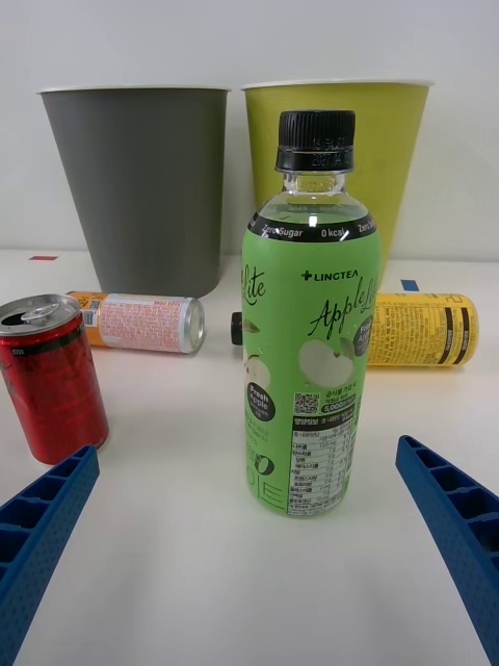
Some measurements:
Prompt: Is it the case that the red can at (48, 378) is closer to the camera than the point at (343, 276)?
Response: no

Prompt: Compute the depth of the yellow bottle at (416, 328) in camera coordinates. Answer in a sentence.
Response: Its depth is about 33.1 centimeters.

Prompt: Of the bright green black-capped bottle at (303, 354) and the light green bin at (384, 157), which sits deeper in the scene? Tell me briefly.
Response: Looks like the light green bin.

